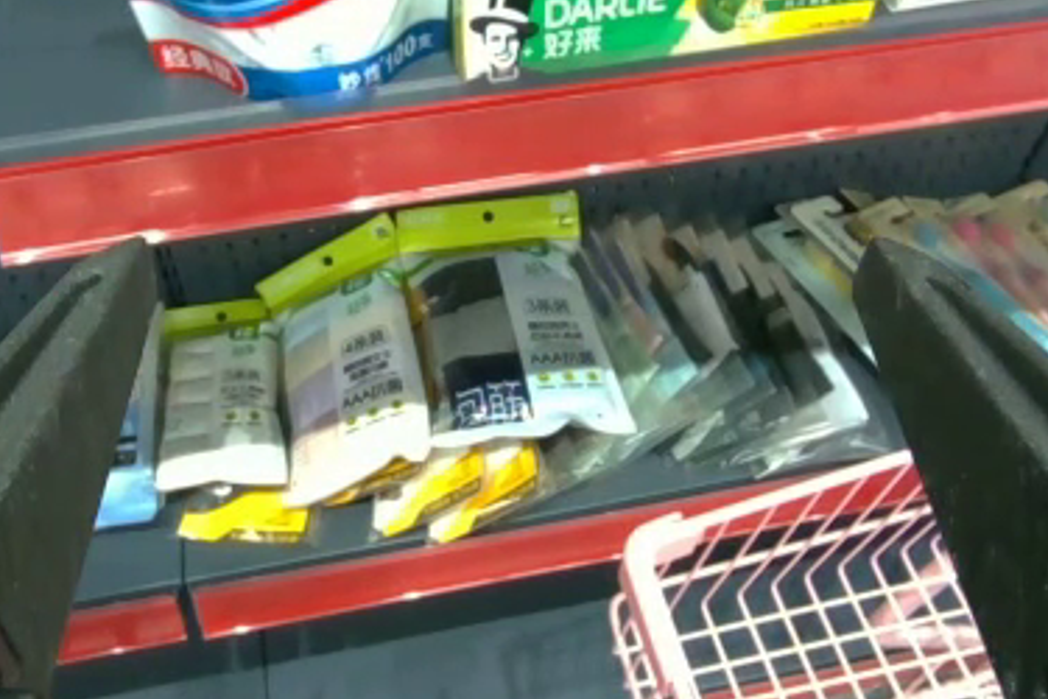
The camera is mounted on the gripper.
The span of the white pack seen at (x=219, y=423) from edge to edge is 8.2 centimetres.
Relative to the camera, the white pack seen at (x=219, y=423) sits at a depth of 67.9 centimetres.
